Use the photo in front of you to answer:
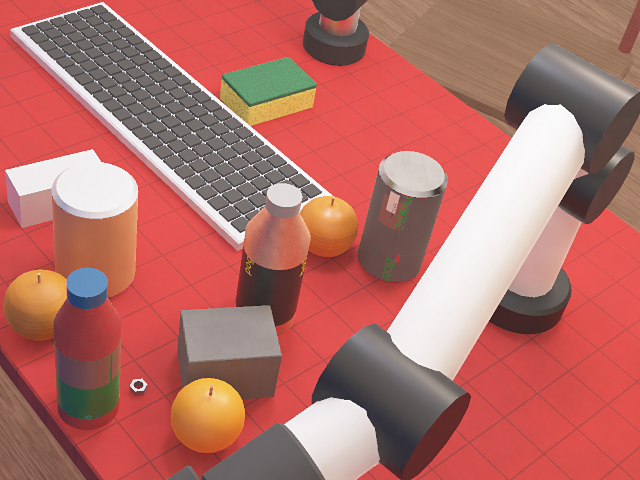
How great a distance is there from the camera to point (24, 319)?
848 millimetres

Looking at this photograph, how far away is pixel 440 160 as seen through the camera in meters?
1.159

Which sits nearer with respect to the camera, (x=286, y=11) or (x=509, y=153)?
(x=509, y=153)

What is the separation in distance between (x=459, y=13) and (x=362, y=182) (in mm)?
1205

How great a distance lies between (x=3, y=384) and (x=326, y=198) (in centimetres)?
111.0

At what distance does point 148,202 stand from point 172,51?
278 mm

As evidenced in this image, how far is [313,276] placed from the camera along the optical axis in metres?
0.993

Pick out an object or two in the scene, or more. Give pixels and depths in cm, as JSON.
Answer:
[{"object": "keyboard", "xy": [164, 116], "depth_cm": 111.3}, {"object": "bottle", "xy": [87, 352], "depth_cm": 75.8}]

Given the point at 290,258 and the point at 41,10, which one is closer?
the point at 290,258

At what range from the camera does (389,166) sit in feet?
3.083

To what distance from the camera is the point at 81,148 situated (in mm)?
1078

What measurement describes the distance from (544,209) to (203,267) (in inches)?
14.60

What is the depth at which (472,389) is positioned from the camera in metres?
0.920

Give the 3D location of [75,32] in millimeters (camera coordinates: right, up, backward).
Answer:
(-293, 248, -1202)

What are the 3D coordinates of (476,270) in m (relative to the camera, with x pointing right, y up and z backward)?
(0.110, -0.021, -0.703)

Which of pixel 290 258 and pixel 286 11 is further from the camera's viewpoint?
pixel 286 11

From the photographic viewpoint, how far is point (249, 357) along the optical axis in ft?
2.733

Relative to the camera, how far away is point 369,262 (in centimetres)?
99.3
